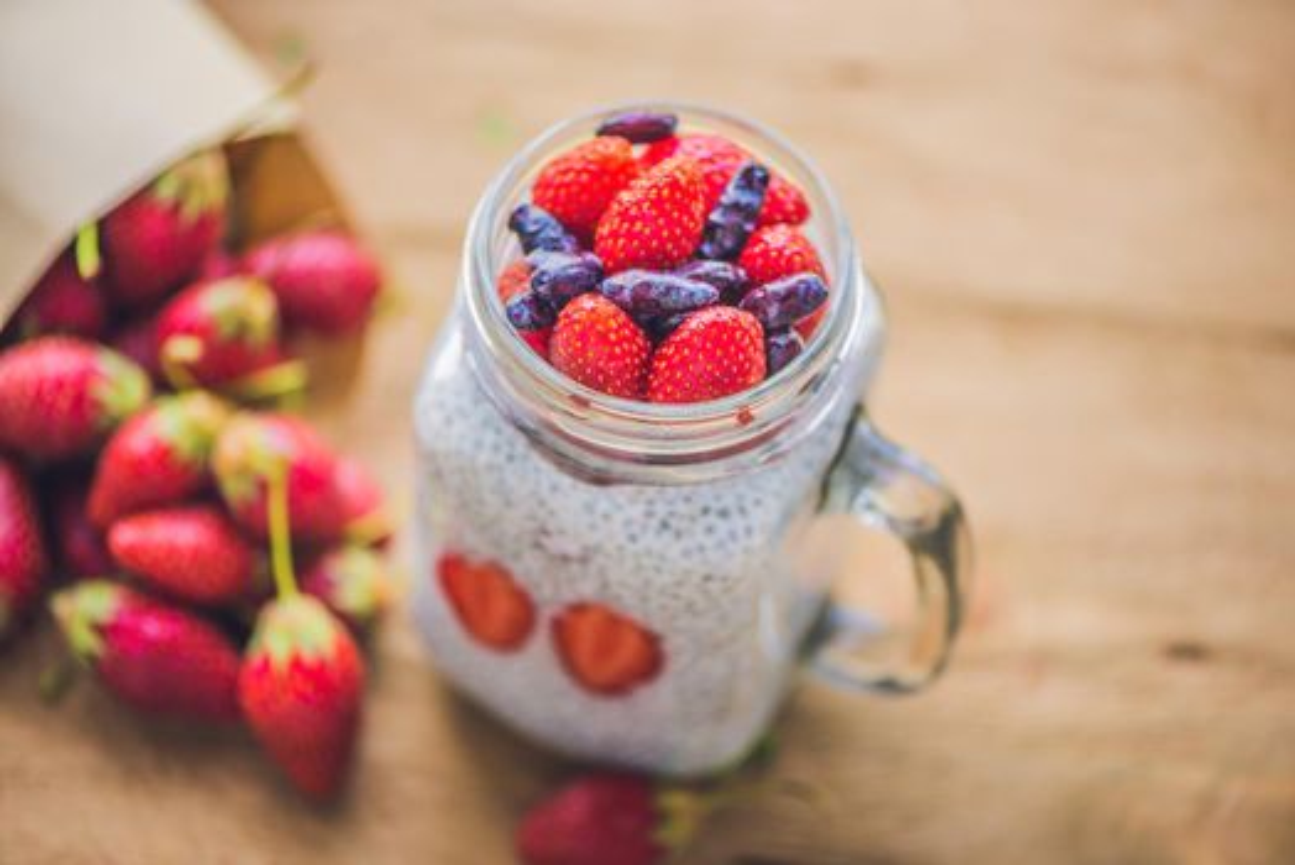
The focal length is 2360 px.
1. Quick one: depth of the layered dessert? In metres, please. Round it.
Approx. 0.43 meters
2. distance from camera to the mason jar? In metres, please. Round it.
Approx. 0.42 meters
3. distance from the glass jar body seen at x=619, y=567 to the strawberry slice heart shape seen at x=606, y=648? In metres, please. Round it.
Approx. 0.03 meters
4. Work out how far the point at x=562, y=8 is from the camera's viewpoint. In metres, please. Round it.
Approx. 0.58 meters
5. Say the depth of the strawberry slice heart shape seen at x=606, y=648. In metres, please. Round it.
Approx. 0.45 meters
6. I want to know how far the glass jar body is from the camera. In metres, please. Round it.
Approx. 0.43 meters
